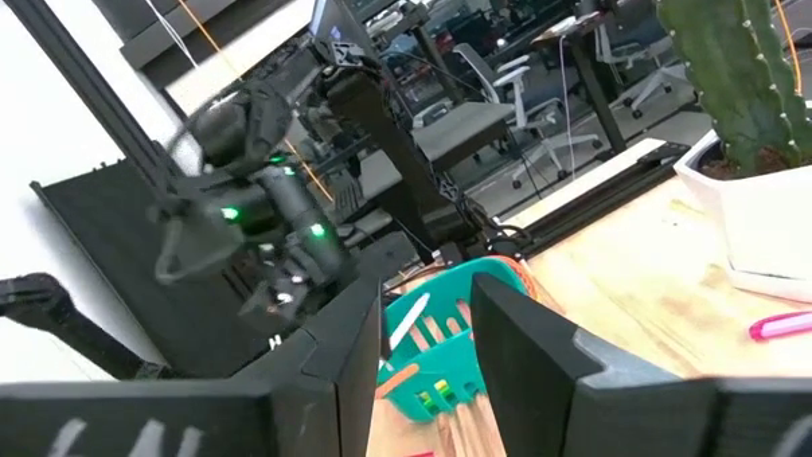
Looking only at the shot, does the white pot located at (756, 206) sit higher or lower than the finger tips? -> In the shot, the white pot located at (756, 206) appears higher than the finger tips.
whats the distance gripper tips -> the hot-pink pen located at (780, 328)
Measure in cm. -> I estimate 44.9 centimetres.
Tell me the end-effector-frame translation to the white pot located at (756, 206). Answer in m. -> Go 0.306 metres right, 0.069 metres down and 0.258 metres forward.
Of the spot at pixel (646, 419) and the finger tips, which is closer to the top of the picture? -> The finger tips are nearer the top of the picture than the spot at pixel (646, 419).
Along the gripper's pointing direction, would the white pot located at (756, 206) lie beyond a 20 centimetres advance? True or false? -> True
